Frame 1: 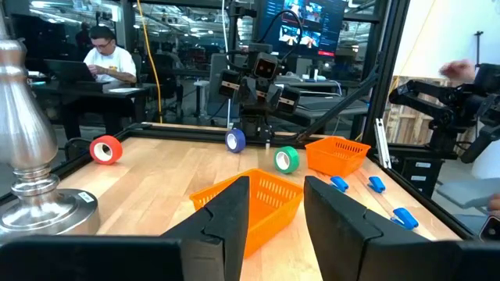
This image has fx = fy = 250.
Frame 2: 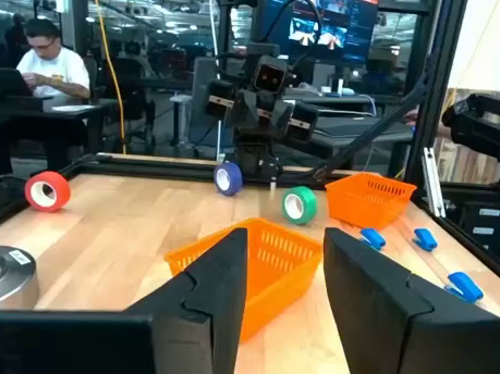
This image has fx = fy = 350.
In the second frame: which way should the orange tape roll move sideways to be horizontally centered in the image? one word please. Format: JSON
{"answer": "right"}

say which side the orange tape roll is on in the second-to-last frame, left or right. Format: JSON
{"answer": "left"}

